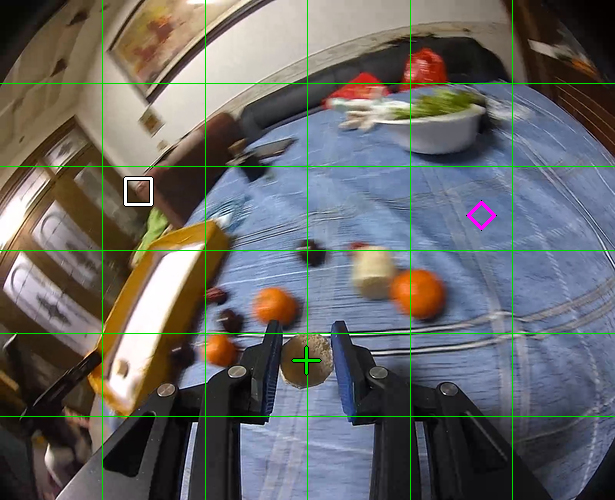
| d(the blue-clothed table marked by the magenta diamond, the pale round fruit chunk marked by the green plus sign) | 202 mm |
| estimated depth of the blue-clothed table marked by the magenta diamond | 172 mm |
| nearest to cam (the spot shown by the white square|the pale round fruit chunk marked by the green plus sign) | The pale round fruit chunk marked by the green plus sign |
